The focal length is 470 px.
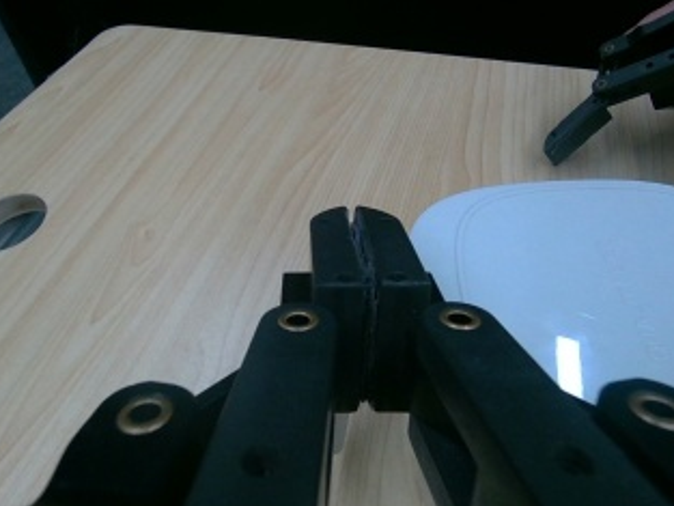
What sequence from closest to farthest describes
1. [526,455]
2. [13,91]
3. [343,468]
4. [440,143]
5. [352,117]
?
[526,455], [343,468], [440,143], [352,117], [13,91]

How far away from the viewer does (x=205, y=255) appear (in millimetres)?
264

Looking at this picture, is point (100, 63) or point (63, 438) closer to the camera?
point (63, 438)

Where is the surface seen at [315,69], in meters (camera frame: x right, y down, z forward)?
(-0.018, -0.147, 0.374)

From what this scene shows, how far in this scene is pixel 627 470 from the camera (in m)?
0.050

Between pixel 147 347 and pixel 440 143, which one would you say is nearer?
pixel 147 347

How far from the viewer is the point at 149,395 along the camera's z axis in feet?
0.204

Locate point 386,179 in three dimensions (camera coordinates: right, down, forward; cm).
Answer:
(3.1, -4.6, 29.5)

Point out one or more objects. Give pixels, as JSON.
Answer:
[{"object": "white lid", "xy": [593, 276]}]

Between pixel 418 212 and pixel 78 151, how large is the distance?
0.244m

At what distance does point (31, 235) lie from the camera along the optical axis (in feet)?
0.919

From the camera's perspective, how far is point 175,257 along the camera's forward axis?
265 mm

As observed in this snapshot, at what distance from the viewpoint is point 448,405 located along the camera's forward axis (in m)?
0.067

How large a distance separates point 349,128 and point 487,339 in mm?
275

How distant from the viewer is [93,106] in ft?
1.182

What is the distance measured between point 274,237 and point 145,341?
0.089 meters

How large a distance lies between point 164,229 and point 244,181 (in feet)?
0.192

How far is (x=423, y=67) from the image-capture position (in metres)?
0.370
